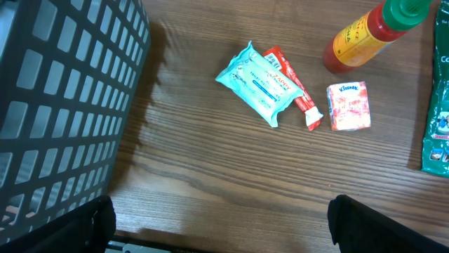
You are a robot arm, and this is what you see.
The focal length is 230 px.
<question>is the robot hand on the right or left of the bottle seen at (363,39) in this shot?</question>
<answer>left</answer>
<question>What horizontal direction, left or right, takes the bottle seen at (363,39) to the wipes pack seen at (250,76) in this picture?</question>
<answer>left</answer>
<question>Would the gripper be moving toward the grey plastic lattice basket seen at (75,42) if it traveled left? Reply YES or NO.</question>
<answer>YES.</answer>
<question>The grey plastic lattice basket seen at (75,42) stays put while the wipes pack seen at (250,76) is moved to it. Is that move closer to the camera or farther from the camera?</question>
<answer>closer</answer>
<question>With the bottle seen at (363,39) as the destination, does the grey plastic lattice basket seen at (75,42) travel closer to the camera or farther from the camera?</question>
<answer>farther</answer>
